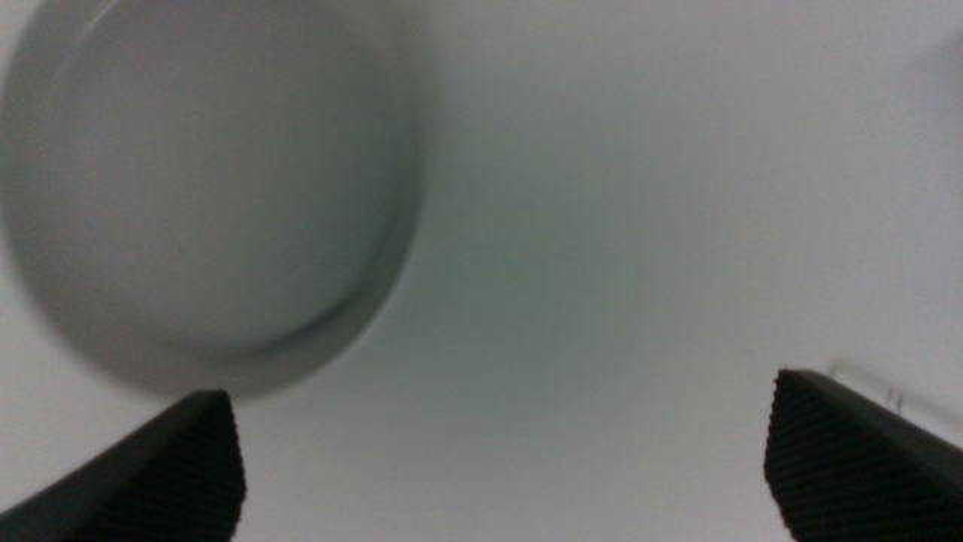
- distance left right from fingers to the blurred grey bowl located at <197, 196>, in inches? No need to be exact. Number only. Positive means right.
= -5
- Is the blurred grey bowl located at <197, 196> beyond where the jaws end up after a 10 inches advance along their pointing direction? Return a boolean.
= false
